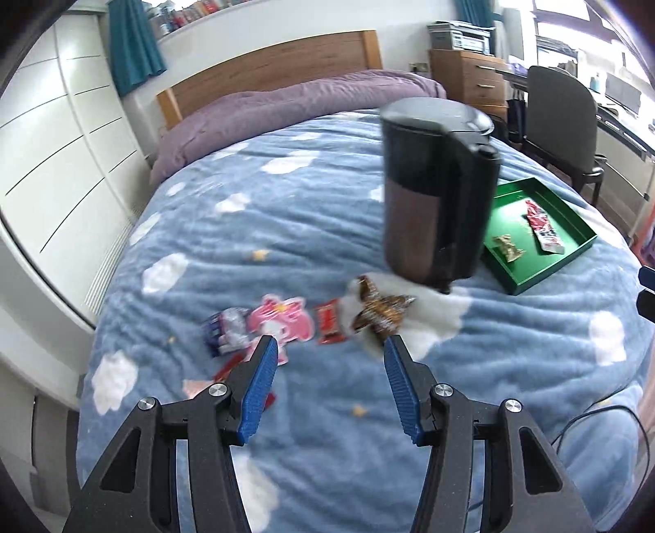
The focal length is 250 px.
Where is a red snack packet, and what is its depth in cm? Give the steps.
Location: (328, 319)
Edge pixels: (324, 303), (332, 343)
Size in pixels = sqrt((332 - 324)**2 + (343 - 303)**2) = 41 px
True size ~ 5.5 cm
Distance = focal length * true size / size in pixels = 250 * 5.5 / 41 = 33.5 cm
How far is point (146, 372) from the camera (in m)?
0.334
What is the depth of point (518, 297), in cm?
28.8
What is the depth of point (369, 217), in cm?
45.8
